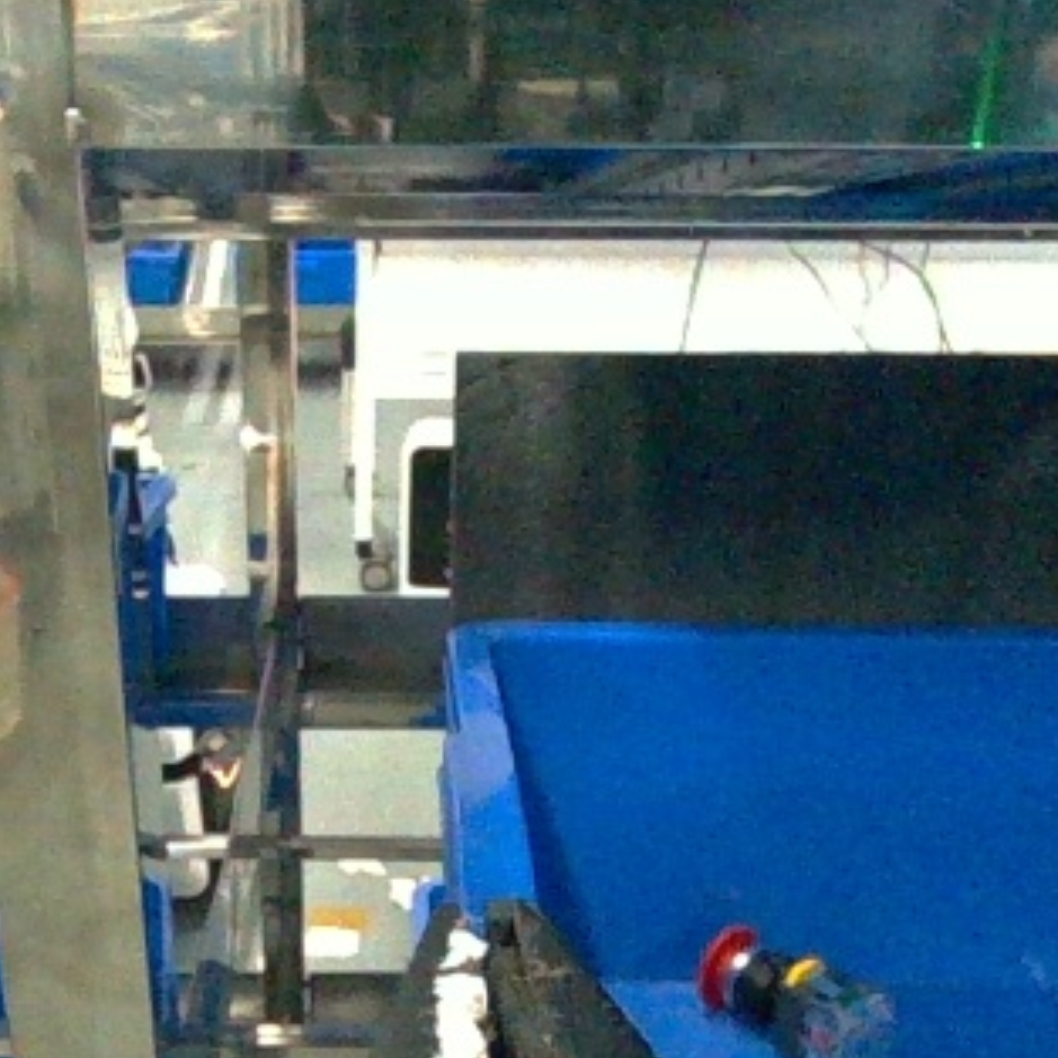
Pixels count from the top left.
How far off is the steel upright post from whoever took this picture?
Approx. 0.300 m
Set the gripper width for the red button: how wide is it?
Approx. 0.039 m
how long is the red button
Approx. 0.075 m
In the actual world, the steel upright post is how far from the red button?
Approx. 0.354 m
